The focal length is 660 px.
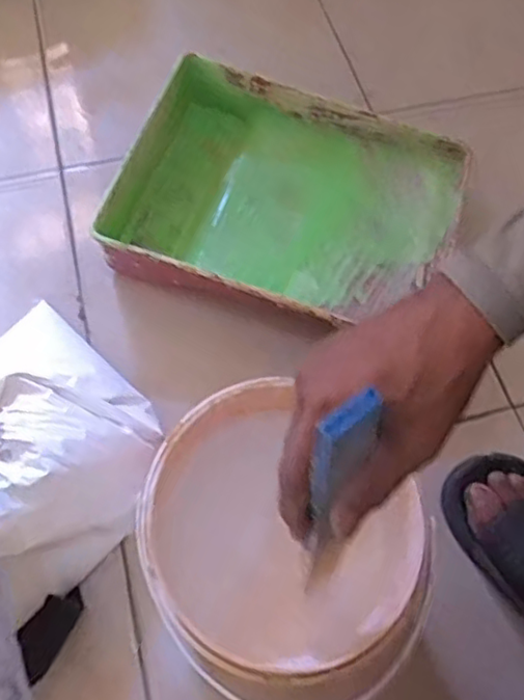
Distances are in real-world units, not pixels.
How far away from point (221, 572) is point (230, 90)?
0.53 m

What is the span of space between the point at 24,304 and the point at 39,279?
0.03 m

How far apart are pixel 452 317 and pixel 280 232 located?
42.1 cm

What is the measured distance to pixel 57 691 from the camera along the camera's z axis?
0.57 meters

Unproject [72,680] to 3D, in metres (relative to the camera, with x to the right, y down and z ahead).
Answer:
(-0.152, 0.259, 0.571)

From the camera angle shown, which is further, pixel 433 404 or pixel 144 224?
pixel 144 224

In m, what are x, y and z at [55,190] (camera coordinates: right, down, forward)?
(-0.242, -0.187, 0.755)

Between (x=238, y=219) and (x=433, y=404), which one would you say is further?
(x=238, y=219)

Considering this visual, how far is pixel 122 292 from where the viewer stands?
70.7 cm

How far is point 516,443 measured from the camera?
2.194 feet

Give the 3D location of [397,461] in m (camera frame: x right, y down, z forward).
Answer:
(0.065, 0.052, 0.329)

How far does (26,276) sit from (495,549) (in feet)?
1.75

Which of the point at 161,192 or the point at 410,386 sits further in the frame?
the point at 161,192

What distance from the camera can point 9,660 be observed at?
12.04 inches

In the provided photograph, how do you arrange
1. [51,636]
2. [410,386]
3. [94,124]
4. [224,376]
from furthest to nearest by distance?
1. [94,124]
2. [224,376]
3. [51,636]
4. [410,386]

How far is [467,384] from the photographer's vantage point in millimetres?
320

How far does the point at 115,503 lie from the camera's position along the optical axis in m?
0.58

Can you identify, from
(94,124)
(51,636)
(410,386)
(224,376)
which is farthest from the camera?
(94,124)

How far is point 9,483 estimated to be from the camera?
1.734 feet

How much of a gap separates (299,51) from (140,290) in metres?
0.53

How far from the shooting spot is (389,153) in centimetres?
75.1

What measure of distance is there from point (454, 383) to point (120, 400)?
0.38 meters

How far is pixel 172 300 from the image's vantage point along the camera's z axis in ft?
2.30
